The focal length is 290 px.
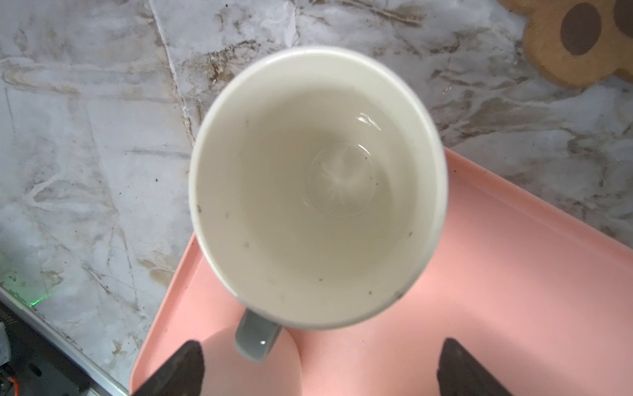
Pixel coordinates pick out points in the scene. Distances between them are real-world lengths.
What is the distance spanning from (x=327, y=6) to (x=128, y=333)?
274mm

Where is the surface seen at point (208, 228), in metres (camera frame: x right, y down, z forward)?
(-0.037, 0.010, 0.098)

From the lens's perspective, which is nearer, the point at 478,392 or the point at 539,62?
the point at 478,392

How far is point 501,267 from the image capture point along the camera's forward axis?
6.82 inches

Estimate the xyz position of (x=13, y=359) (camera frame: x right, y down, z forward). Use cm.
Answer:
(-25.2, 12.5, 24.3)

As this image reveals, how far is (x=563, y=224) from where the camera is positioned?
0.527ft

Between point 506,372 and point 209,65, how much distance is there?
272mm

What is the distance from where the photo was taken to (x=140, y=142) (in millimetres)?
218

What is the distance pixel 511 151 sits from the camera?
169mm

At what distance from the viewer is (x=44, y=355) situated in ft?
0.785

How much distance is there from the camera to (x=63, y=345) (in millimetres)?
247

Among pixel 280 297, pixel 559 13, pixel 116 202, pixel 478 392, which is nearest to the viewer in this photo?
pixel 478 392

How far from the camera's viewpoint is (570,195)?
0.165m

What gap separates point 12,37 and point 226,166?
0.275m

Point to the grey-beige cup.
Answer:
(317, 186)

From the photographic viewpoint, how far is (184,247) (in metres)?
0.218

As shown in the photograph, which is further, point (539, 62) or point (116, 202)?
point (116, 202)

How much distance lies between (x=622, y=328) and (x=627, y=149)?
0.096 m
